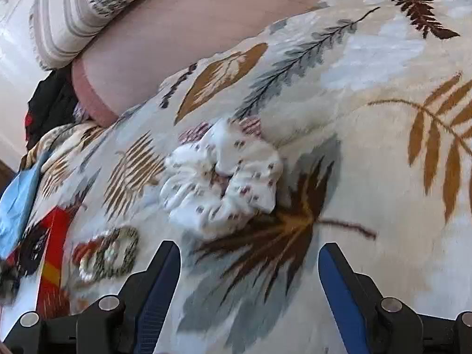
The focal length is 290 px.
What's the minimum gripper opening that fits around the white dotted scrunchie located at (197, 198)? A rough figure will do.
0.09 meters.

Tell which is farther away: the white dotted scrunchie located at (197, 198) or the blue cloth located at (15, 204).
The blue cloth.

